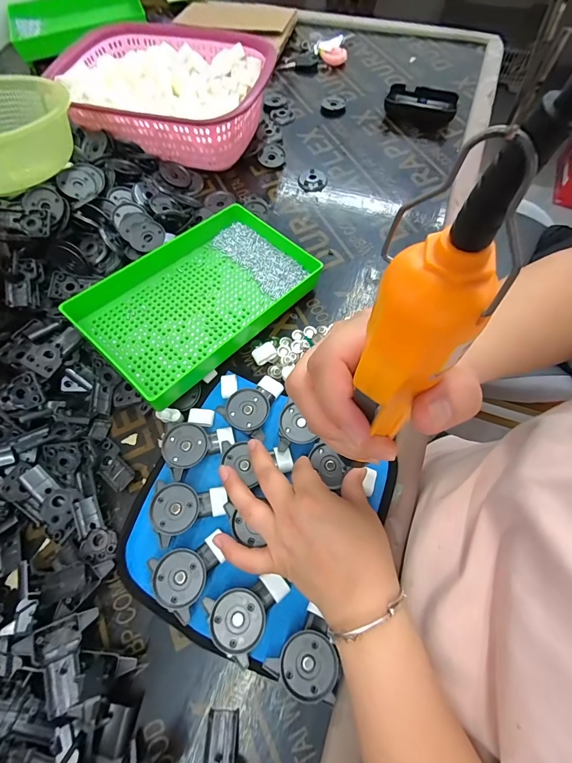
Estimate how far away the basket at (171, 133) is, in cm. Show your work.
Opposite edges: (48, 66), (259, 123)
True span ≈ 33.1 cm
Span in pixels = sqrt((259 - 48)^2 + (123 - 66)^2) = 219 px
Focal length ≈ 350 px
Distance from the camera = focal length * true span / span in pixels = 350 * 33.1 / 219 = 52.9 cm
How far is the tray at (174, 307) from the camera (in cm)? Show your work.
Opposite edges: (108, 362), (274, 229)
True span ≈ 24.8 cm
Span in pixels = sqrt((274 - 108)^2 + (362 - 229)^2) = 213 px
Distance from the camera = focal length * true span / span in pixels = 350 * 24.8 / 213 = 40.8 cm
